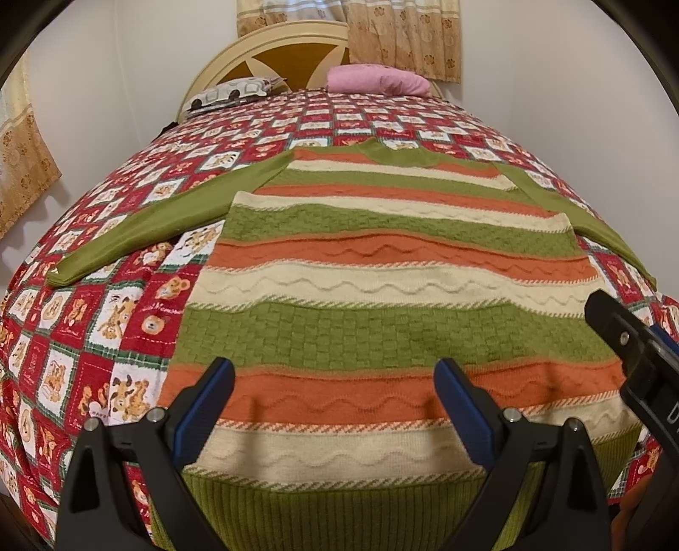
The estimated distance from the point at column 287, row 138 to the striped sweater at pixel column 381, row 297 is 493 mm.
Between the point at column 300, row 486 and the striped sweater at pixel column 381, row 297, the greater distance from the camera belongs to the striped sweater at pixel column 381, row 297.
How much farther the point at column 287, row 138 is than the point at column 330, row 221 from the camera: 276 mm.
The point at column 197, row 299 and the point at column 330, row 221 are 133 mm apart.
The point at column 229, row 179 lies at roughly 360 mm from the camera.
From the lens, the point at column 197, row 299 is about 191 mm away.
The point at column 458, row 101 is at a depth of 1364 mm.
